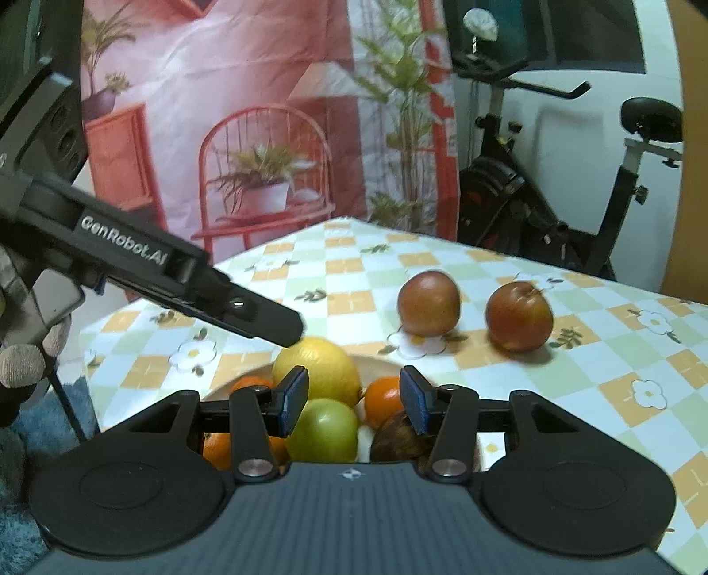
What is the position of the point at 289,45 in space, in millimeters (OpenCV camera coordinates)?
(-178, -713, 737)

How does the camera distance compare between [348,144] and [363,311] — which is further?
[348,144]

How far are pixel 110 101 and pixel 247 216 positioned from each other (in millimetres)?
556

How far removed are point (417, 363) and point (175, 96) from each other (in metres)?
0.898

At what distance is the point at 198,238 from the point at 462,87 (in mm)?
1289

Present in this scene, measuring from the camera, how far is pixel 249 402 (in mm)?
86

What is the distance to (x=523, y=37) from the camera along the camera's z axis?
1016 mm

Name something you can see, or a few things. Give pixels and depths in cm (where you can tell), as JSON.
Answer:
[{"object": "dried crown", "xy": [400, 437]}, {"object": "shallow beige bowl", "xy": [380, 366], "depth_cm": 23.7}]

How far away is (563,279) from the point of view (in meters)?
0.377

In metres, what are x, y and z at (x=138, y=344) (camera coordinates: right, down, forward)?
(-0.247, 0.057, 0.323)

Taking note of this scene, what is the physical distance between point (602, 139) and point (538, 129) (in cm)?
30.6

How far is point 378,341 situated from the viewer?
0.305 meters

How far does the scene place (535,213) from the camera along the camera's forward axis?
2.545ft

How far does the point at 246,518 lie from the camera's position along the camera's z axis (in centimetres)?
4.3

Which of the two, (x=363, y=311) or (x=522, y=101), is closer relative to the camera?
(x=363, y=311)

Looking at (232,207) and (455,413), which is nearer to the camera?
(455,413)

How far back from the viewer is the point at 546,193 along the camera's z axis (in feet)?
3.709

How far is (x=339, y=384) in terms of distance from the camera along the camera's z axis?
0.651 feet
